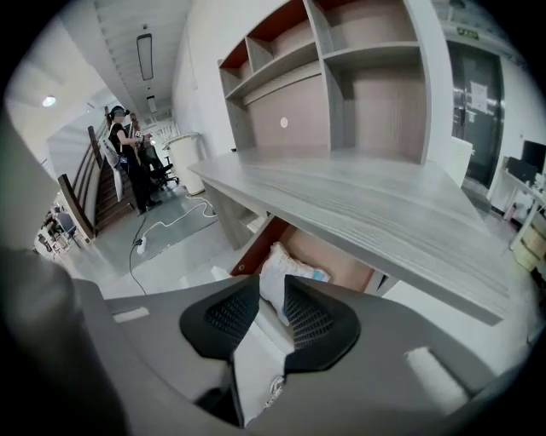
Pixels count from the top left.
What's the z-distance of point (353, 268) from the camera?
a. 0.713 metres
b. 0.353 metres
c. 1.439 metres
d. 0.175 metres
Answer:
d.
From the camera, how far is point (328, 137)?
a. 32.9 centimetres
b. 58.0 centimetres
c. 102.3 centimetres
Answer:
a.
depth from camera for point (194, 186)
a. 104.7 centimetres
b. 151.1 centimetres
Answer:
b.
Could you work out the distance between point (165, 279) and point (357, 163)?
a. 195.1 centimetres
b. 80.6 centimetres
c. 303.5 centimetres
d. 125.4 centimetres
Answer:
d.
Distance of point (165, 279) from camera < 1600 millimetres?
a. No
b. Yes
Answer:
b.
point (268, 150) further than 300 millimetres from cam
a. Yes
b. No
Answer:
a.
